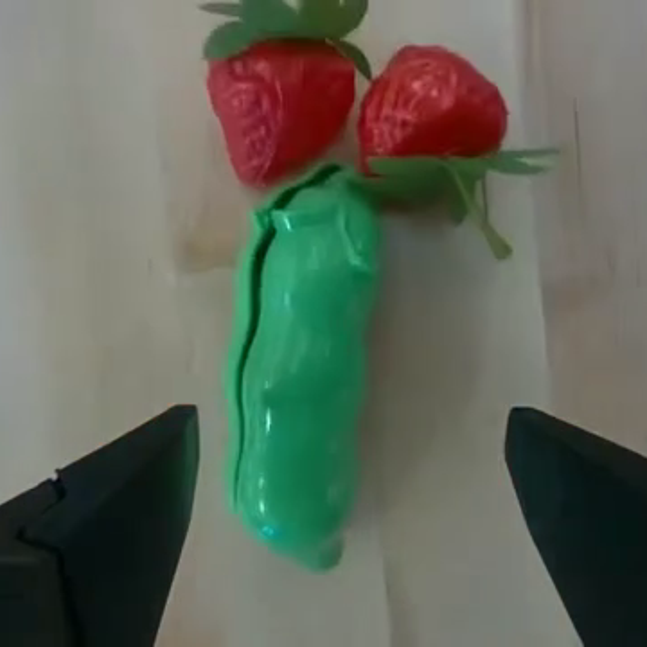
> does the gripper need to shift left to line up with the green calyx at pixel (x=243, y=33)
yes
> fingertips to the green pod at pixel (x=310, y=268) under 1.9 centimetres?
no
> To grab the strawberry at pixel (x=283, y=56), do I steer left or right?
left
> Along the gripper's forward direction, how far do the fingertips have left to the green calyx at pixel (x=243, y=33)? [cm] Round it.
3
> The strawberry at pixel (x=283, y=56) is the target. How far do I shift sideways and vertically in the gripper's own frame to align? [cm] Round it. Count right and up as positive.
-1, 7
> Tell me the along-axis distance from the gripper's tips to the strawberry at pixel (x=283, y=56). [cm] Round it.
3
